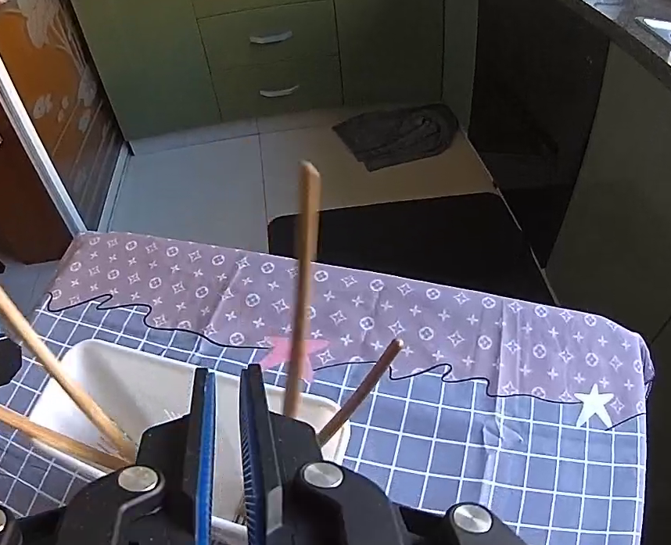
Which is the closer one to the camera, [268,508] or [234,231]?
[268,508]

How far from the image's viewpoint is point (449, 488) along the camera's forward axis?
0.318 m

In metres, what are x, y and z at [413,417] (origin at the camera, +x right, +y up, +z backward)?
(0.063, -0.109, -0.354)

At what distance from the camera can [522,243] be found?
1402 mm

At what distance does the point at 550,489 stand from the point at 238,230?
132.6 centimetres

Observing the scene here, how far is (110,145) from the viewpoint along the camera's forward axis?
1.643 m

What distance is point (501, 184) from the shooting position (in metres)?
1.477

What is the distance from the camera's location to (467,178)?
1.626 m

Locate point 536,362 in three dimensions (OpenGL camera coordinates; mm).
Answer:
(175, -74, -381)

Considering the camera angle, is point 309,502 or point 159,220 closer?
point 309,502

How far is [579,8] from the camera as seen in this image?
79.2 centimetres

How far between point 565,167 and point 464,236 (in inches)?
17.56

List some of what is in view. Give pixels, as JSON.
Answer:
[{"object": "chopstick", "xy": [301, 292]}]

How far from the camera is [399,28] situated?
5.149 ft

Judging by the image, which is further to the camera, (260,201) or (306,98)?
(306,98)

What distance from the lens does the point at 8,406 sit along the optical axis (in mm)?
355

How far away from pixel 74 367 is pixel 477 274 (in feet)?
4.081

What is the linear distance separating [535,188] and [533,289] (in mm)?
271
